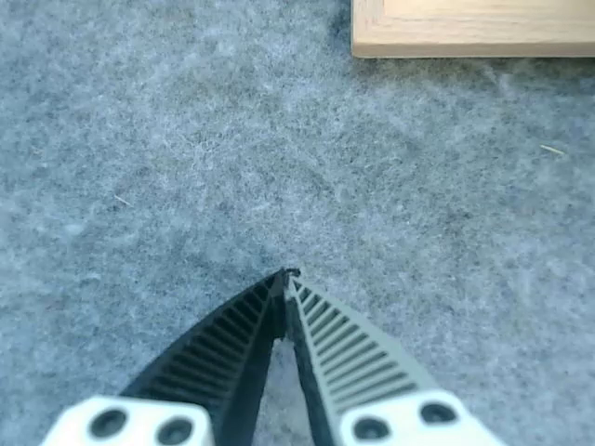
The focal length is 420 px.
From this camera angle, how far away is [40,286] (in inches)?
5.36

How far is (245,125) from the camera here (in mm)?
138

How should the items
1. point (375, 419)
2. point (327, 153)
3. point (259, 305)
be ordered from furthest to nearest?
point (327, 153) → point (259, 305) → point (375, 419)

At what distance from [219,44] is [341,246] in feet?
0.259

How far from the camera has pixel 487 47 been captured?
5.01 inches

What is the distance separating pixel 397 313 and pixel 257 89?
8.5cm

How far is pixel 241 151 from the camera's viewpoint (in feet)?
0.450

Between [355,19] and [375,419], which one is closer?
[375,419]

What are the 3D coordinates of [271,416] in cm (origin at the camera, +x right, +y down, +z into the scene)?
(-0.8, 5.8, 12.7)

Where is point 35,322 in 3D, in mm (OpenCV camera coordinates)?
(-84, 32, 135)

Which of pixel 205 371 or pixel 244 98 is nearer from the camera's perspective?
pixel 205 371

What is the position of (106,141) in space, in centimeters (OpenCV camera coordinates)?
(-6.3, -2.7, 14.0)

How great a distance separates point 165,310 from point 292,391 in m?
0.047

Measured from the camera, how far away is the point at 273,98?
0.453ft

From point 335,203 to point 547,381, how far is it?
0.082 metres

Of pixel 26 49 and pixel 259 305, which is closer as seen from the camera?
pixel 259 305

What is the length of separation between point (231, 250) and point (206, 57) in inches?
2.57

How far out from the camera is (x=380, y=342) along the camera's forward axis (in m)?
0.091

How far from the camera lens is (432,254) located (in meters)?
0.130

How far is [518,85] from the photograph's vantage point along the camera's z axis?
5.29 inches

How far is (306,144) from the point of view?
0.447 ft

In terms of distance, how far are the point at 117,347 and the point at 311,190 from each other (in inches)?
3.11

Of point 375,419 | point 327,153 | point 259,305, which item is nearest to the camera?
point 375,419
